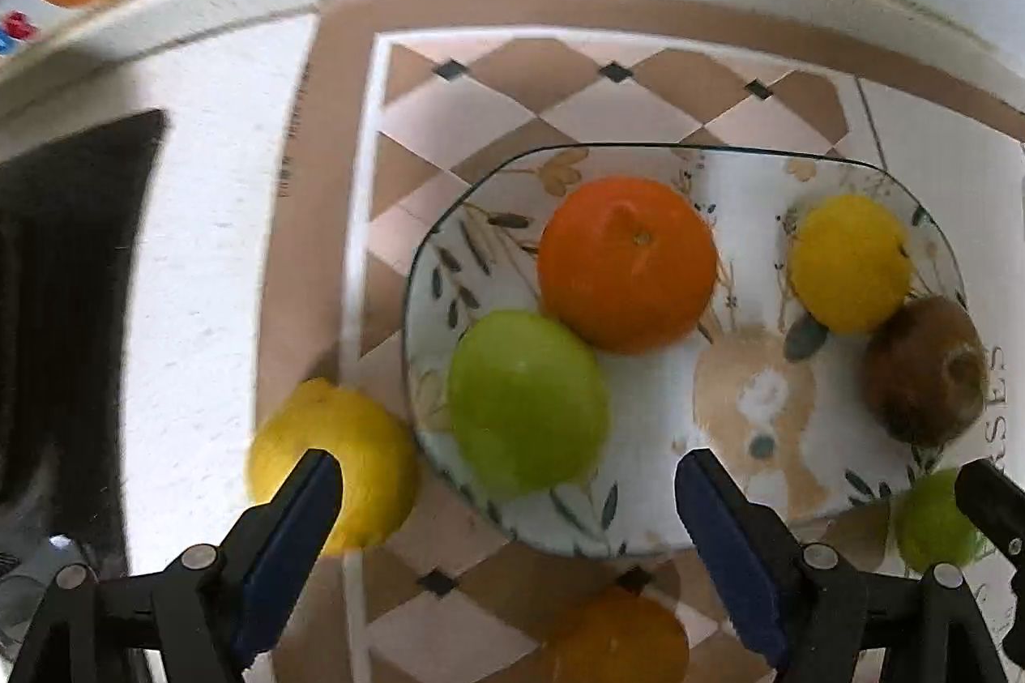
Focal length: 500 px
### With image rows numbered from the top starting at zero, is the row number of the yellow citrus at (851, 262) larger than that of the green apple at (526, 400)?
No.

### Would choosing the green apple at (526, 400) be an error if the request was for whichever of the green apple at (526, 400) and the brown fruit at (923, 372) is further left in the image?
No.

### Knock the yellow citrus at (851, 262) into the lemon at (369, 454): which way does the lemon at (369, 454) go on camera, left or right?
Left.

### Sliding the brown fruit at (923, 372) straight sideways out of the frame, which way is the longer trip, right or left?
Left.

### If this photo were flipped left to right, would the green apple at (526, 400) appear to the right or left of the yellow citrus at (851, 262)?
Right.

